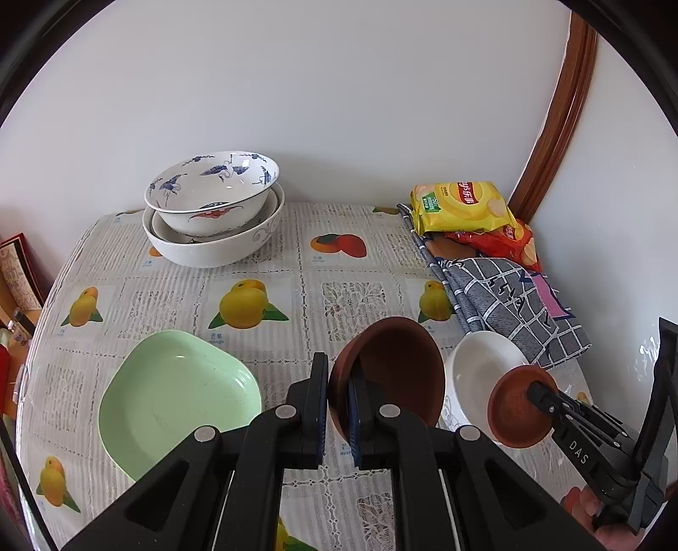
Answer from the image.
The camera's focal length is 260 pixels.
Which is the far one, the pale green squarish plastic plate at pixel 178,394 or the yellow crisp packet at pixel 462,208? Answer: The yellow crisp packet
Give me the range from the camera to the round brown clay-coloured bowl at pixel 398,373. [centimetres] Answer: About 13.9 cm
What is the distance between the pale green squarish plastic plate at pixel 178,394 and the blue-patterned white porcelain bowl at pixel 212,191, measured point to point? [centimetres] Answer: About 29.9 cm
